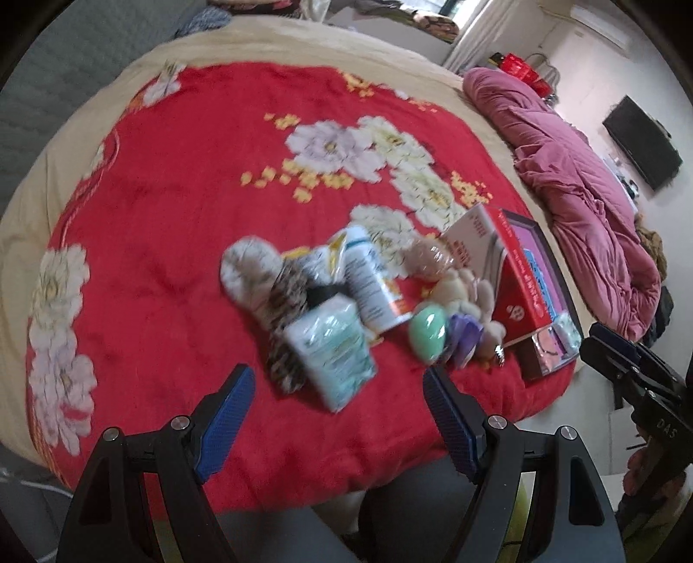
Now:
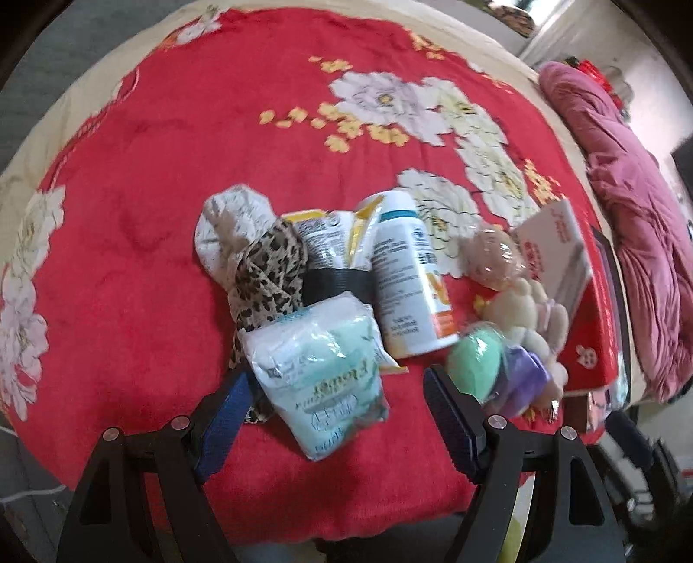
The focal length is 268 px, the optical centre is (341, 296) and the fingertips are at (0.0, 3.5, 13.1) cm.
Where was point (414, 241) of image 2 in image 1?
[370, 258]
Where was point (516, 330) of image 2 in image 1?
[452, 303]
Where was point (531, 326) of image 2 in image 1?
[464, 299]
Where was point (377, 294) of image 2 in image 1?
[353, 296]
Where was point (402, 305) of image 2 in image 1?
[370, 300]
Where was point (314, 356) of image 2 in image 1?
[329, 330]
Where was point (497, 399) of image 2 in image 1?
[448, 349]
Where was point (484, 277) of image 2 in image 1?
[424, 274]
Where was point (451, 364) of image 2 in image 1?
[410, 333]
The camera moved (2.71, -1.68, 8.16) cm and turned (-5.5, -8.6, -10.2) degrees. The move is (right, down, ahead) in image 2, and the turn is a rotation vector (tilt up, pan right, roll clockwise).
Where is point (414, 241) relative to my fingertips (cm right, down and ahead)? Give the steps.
In image 1: (370, 258)
Lens distortion: small
Corrected for the turn = (370, 258) rotated by (5.5, 8.6, 10.2) degrees = (421, 240)
Parallax in x = 421 - 414 = 7 px, too small to triangulate
Depth ≈ 16.2 cm
Right of the camera ≈ 4.6 cm
Down from the camera ≈ -3.5 cm
From the fingertips = (right, down, depth) - fingertips = (4.6, -3.5, 16.2) - (0.0, 3.5, 13.1) = (4.6, -7.0, 3.1) cm
Is that point where the fingertips would close? no
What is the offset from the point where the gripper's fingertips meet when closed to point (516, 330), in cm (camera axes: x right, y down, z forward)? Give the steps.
In image 1: (452, 303)
Lens distortion: too large to triangulate
Depth ≈ 16.4 cm
Right of the camera ≈ 12.7 cm
Down from the camera ≈ 2.5 cm
From the fingertips = (right, down, depth) - fingertips = (12.7, 2.5, 16.4) - (0.0, 3.5, 13.1) = (12.7, -1.0, 3.3) cm
Is that point where the fingertips would close? no
